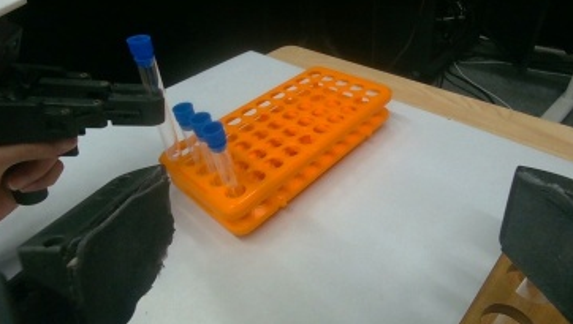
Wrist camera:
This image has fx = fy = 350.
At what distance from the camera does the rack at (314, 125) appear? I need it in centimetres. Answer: 35.2cm
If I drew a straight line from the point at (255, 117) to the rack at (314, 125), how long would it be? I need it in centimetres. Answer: 6.9cm
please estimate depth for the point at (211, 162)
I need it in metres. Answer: 0.285m
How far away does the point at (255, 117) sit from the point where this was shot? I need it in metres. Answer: 0.380m
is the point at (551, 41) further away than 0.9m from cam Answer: yes
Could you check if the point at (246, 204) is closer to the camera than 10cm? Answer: no
